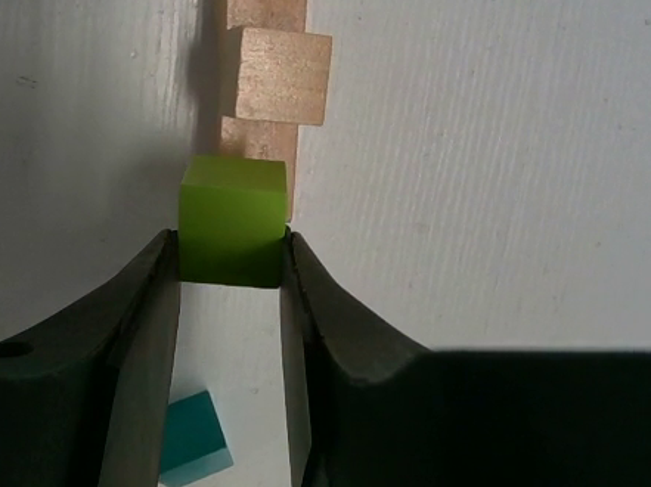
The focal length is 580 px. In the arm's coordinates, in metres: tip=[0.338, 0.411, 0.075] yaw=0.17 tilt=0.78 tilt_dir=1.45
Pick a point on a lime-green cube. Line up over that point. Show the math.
Lime-green cube: pixel (233, 199)
Going straight down, the gripper lands at: (231, 244)
Offset right in the image: about -0.003 m
Offset up in the image: about 0.015 m
Image right, in the arm's axes = (cos(yaw), sin(yaw)) = (cos(0.17), sin(0.17)) = (0.986, 0.169)
Image up, in the arm's axes = (-sin(yaw), cos(yaw)) = (-0.169, 0.986)
Move = offset right * image right + offset up * image up = -0.003 * (0.986, 0.169) + 0.015 * (-0.169, 0.986) = (-0.005, 0.014) m
Goal = tip + move = (0.338, 0.411) + (-0.005, 0.014) = (0.333, 0.425) m
Length of the move = sqrt((-0.005)^2 + 0.014^2) = 0.015 m
Lined up before the move (within 0.02 m)? 0.015 < 0.02, so yes
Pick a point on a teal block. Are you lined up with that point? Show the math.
Teal block: pixel (194, 452)
Going straight down, the gripper lands at: (231, 244)
Offset right in the image: about -0.006 m
Offset up in the image: about -0.077 m
Image right, in the arm's axes = (cos(yaw), sin(yaw)) = (cos(0.17), sin(0.17)) = (0.986, 0.169)
Image up, in the arm's axes = (-sin(yaw), cos(yaw)) = (-0.169, 0.986)
Move = offset right * image right + offset up * image up = -0.006 * (0.986, 0.169) + (-0.077) * (-0.169, 0.986) = (0.007, -0.077) m
Goal = tip + move = (0.338, 0.411) + (0.007, -0.077) = (0.345, 0.334) m
Length of the move = sqrt(0.007^2 + (-0.077)^2) = 0.077 m
Lined up (within 0.02 m)? 0.077 >= 0.02, so no
